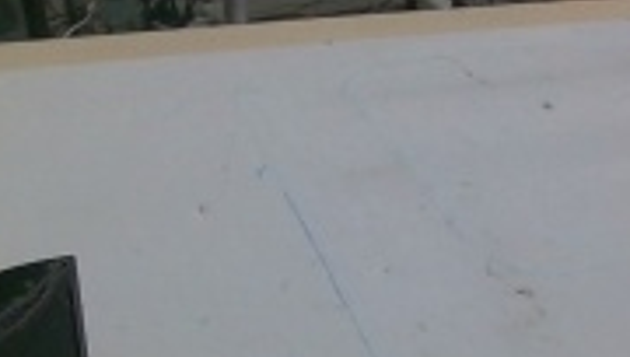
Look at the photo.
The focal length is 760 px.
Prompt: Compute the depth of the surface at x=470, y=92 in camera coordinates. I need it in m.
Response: 0.381 m

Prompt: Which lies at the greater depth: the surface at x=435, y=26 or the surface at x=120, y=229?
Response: The surface at x=435, y=26

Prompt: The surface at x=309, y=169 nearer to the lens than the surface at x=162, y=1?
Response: Yes

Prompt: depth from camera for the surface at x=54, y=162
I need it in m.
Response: 0.316 m

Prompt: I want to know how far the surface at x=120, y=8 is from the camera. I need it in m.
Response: 1.636 m

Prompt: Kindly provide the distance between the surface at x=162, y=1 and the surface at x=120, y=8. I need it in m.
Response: 0.408 m

